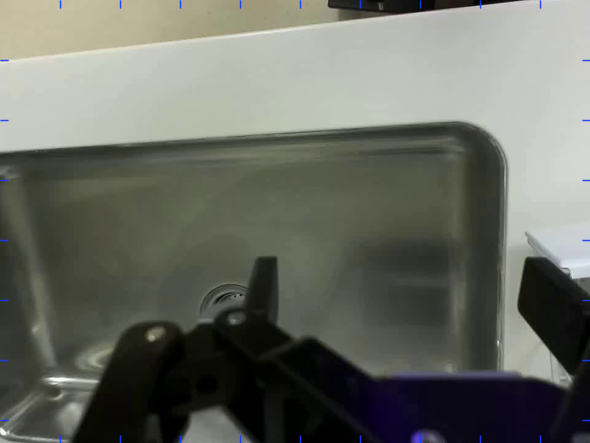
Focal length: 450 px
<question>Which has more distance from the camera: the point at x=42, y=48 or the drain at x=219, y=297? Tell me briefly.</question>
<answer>My answer is the point at x=42, y=48.</answer>
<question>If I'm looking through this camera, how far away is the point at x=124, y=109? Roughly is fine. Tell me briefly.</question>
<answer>It's roughly 0.53 metres from the lens.</answer>
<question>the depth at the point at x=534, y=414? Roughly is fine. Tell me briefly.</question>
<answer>Looks like 0.08 metres.</answer>
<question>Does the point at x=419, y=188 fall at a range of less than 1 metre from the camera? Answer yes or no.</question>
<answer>yes</answer>
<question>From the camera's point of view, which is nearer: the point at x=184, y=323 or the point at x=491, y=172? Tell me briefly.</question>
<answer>The point at x=491, y=172 is the nearer one.</answer>
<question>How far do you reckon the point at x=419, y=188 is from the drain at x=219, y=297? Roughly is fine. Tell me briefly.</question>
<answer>About 0.34 metres apart.</answer>
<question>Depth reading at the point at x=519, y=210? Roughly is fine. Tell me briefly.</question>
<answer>Looks like 0.45 metres.</answer>
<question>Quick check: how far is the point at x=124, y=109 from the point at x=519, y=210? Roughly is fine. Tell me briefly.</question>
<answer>Somewhere around 0.45 metres.</answer>
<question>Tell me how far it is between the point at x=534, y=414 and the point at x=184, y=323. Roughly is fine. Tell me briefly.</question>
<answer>I'd say 0.69 metres.</answer>
